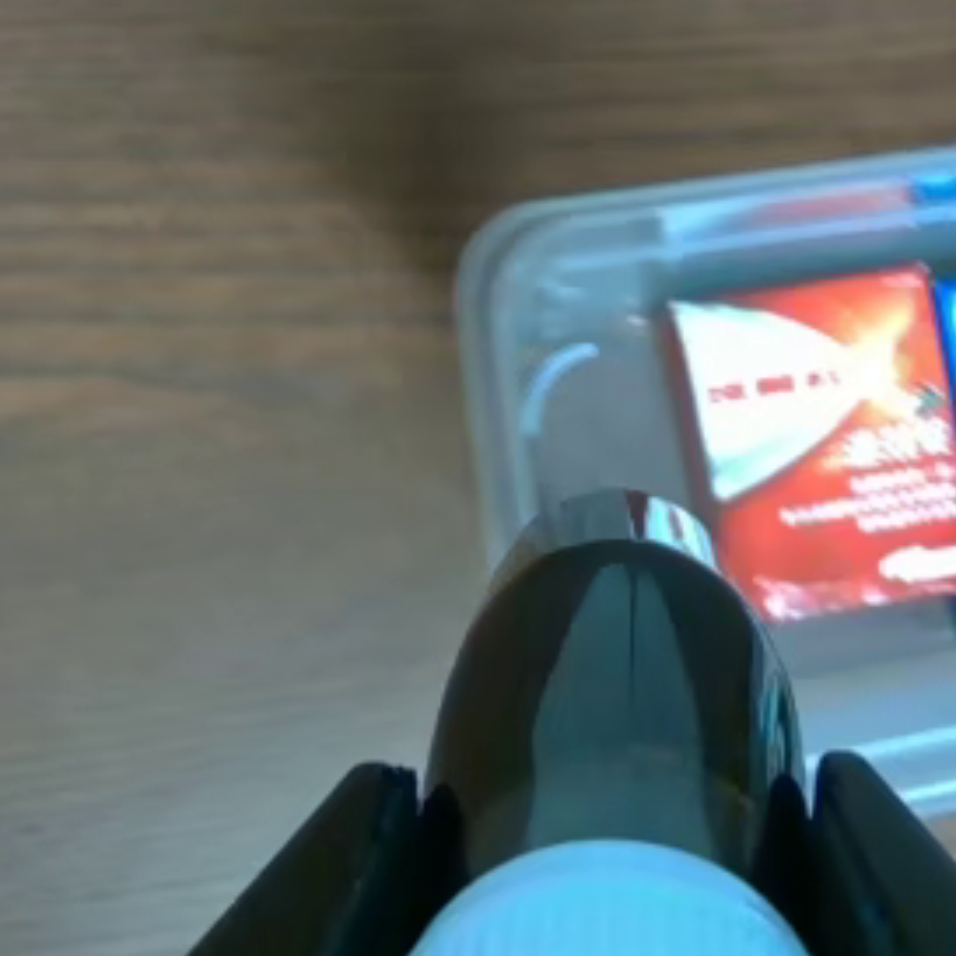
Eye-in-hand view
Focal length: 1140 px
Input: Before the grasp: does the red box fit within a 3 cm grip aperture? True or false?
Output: False
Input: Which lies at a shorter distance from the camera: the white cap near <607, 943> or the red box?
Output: white cap
